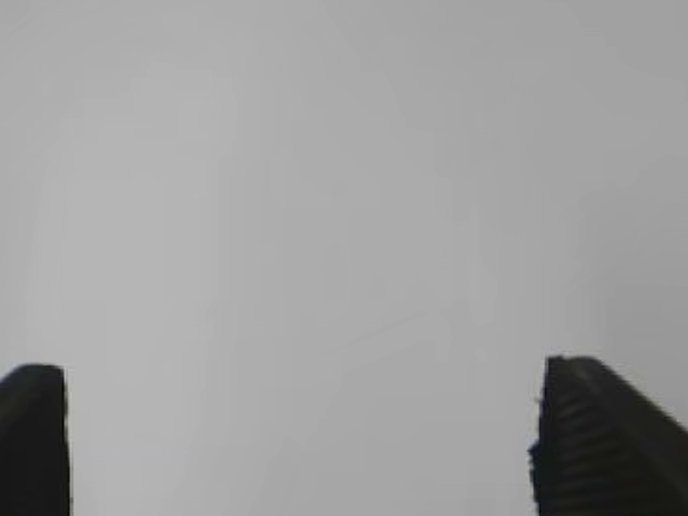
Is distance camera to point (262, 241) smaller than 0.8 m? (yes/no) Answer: yes
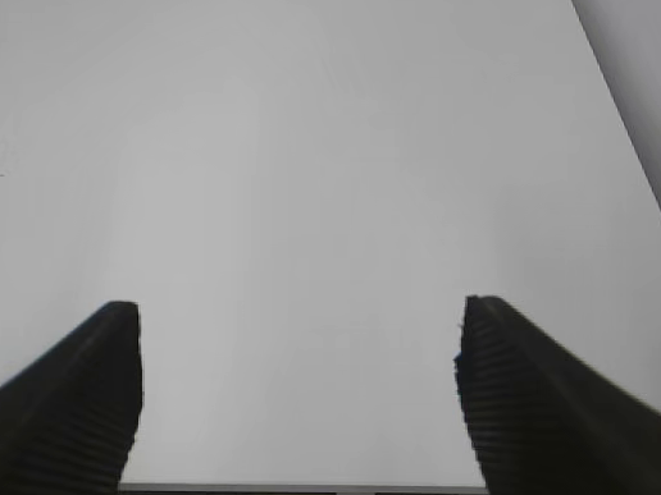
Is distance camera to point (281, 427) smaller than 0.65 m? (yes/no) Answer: yes
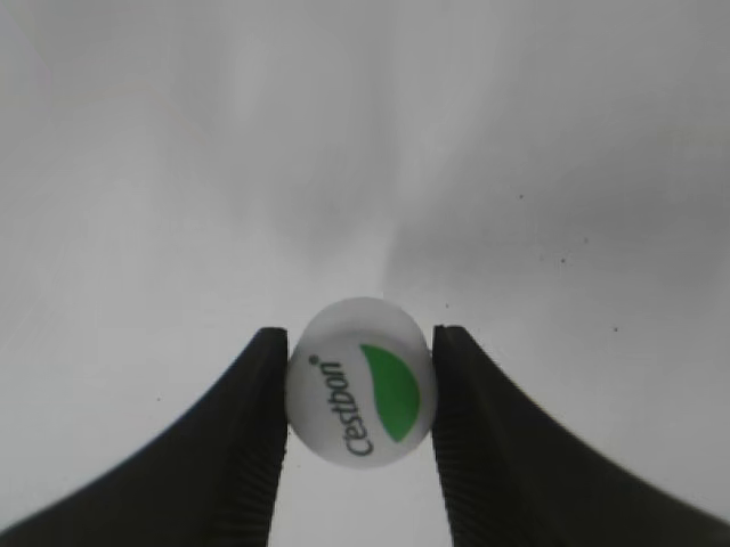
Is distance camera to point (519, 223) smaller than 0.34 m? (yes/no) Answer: yes
